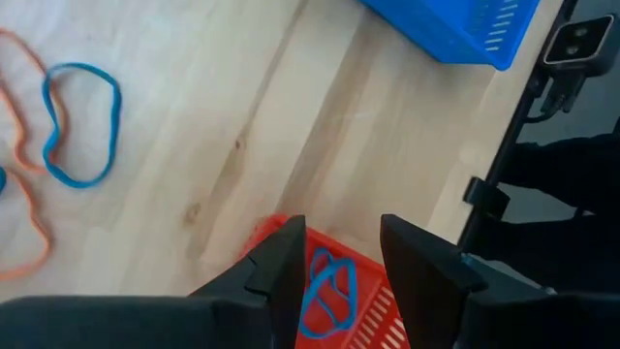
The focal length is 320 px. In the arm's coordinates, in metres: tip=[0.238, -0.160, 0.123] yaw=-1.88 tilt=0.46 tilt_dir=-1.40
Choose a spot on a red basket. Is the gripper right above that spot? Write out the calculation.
Red basket: pixel (378, 330)
Spot straight below the gripper: (255, 181)
Gap right in the image: about 0.092 m
Gap up in the image: about -0.126 m
Image right, in the arm's axes = (cos(yaw), sin(yaw)) = (cos(-1.88), sin(-1.88)) = (-0.304, -0.953)
Image up, in the arm's axes = (-sin(yaw), cos(yaw)) = (0.953, -0.304)
Move = gap right * image right + gap up * image up = 0.092 * (-0.304, -0.953) + (-0.126) * (0.953, -0.304) = (-0.148, -0.049) m
New position = tip + move = (0.238, -0.160) + (-0.148, -0.049) = (0.090, -0.209) m
Length of the move = sqrt((-0.148)^2 + (-0.049)^2) = 0.156 m
Lined up (within 0.02 m)? 0.156 >= 0.02, so no
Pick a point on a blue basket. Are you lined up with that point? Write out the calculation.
Blue basket: pixel (429, 19)
Spot straight below the gripper: (255, 181)
Gap right in the image: about 0.107 m
Gap up in the image: about 0.108 m
Image right, in the arm's axes = (cos(yaw), sin(yaw)) = (cos(-1.88), sin(-1.88)) = (-0.304, -0.953)
Image up, in the arm's axes = (-sin(yaw), cos(yaw)) = (0.953, -0.304)
Move = gap right * image right + gap up * image up = 0.107 * (-0.304, -0.953) + 0.108 * (0.953, -0.304) = (0.070, -0.135) m
New position = tip + move = (0.238, -0.160) + (0.070, -0.135) = (0.308, -0.295) m
Length of the move = sqrt(0.070^2 + (-0.135)^2) = 0.152 m
Lined up (within 0.02 m)? 0.152 >= 0.02, so no
